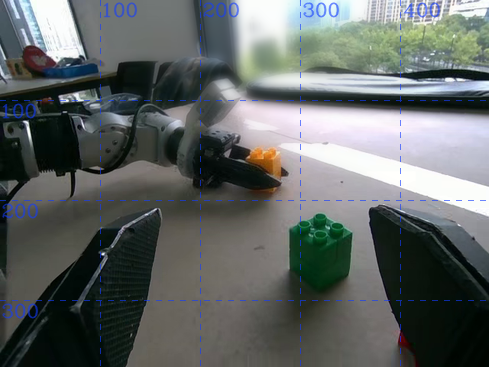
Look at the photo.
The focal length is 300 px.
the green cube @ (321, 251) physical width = 4.3 cm
